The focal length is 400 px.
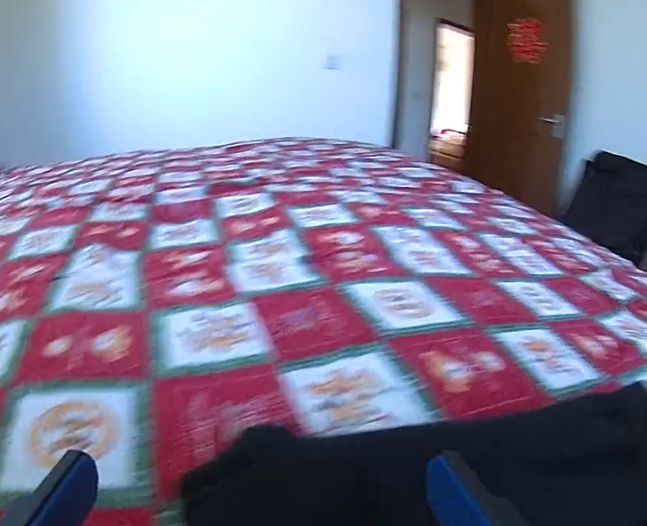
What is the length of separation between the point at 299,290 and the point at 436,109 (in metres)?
4.628

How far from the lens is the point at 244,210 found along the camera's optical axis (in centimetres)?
58.3

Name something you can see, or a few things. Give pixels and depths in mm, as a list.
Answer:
- bed (207,286): 362 mm

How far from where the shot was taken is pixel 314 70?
224.0cm

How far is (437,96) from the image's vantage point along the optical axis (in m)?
4.280

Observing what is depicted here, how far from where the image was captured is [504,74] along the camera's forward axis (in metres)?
2.439

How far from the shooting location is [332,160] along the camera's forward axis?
1.091 meters

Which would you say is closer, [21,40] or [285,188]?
[285,188]

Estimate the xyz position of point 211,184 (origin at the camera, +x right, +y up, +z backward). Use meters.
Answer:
(-0.206, 0.154, -0.730)

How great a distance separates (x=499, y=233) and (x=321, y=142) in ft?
3.170

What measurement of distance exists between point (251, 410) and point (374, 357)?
0.326 feet

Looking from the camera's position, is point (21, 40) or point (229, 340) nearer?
point (229, 340)

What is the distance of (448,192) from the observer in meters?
0.871

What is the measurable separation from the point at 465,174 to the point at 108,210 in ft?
9.767

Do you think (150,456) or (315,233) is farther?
(315,233)

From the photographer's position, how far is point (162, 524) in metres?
0.137

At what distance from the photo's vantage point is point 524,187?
2.479m

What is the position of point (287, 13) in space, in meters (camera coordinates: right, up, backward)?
(-0.139, 1.505, -2.045)
